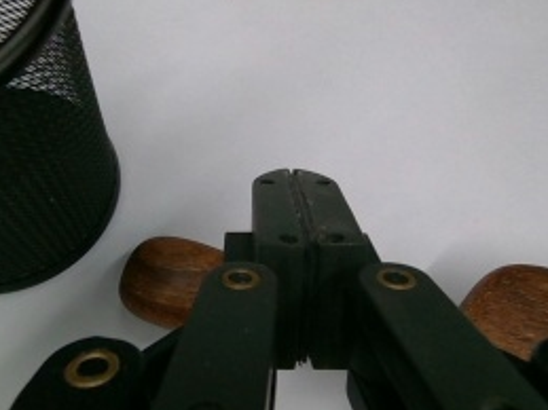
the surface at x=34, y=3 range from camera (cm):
8.7
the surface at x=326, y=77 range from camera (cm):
21.5
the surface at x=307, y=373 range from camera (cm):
16.0
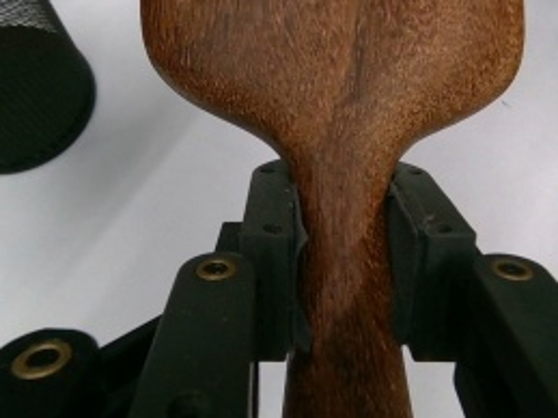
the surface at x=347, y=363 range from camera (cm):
8.0
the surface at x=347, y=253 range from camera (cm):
8.4
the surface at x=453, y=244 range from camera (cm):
7.5
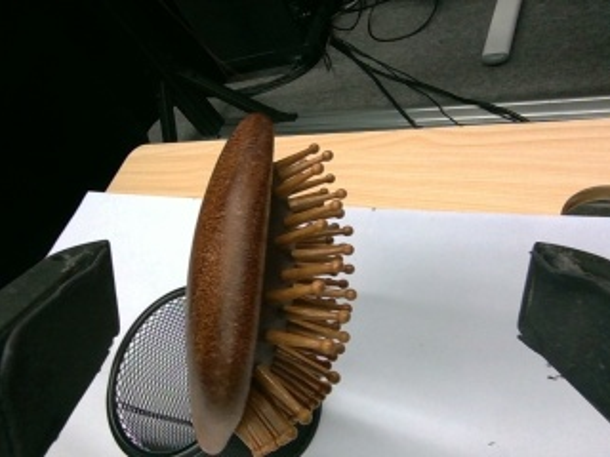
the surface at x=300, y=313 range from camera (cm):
9.8
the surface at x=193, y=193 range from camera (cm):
46.9
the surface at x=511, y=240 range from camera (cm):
26.7
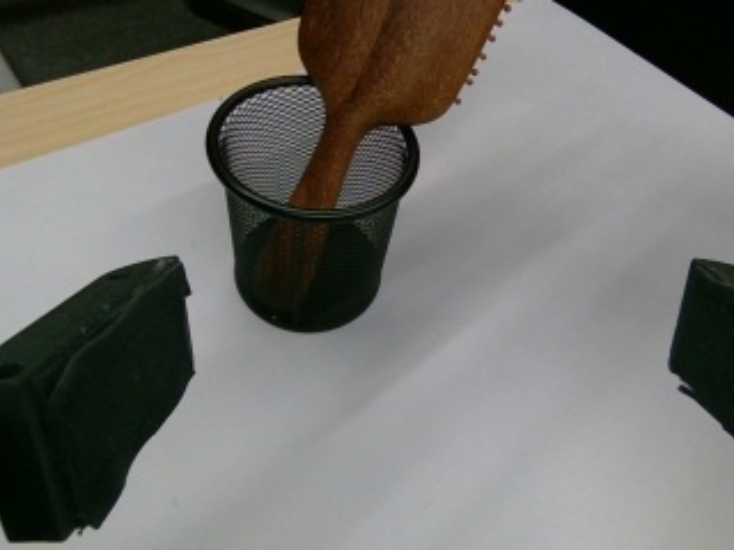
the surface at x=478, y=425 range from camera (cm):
25.3
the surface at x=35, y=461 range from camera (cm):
6.0
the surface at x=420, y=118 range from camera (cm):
22.0
